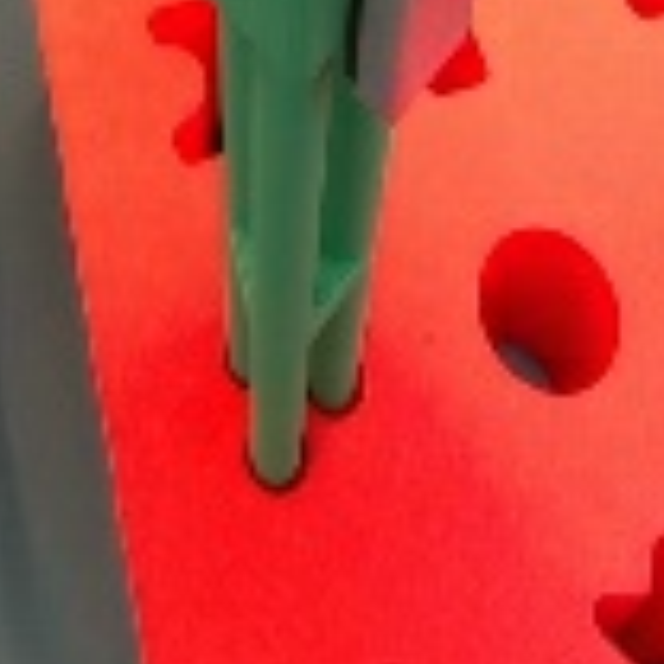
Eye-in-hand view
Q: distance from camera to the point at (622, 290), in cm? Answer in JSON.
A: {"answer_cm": 26.3}
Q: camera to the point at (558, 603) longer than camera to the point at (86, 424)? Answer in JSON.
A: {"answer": false}
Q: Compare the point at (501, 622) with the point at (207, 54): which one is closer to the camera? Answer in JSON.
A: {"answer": "point at (501, 622)"}
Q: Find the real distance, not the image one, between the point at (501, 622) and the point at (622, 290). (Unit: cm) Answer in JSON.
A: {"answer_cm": 7.4}
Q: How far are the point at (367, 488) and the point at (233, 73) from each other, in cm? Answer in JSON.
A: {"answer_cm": 9.3}
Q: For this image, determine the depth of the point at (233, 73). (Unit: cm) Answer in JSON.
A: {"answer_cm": 17.3}
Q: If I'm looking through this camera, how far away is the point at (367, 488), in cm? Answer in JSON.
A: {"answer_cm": 23.9}
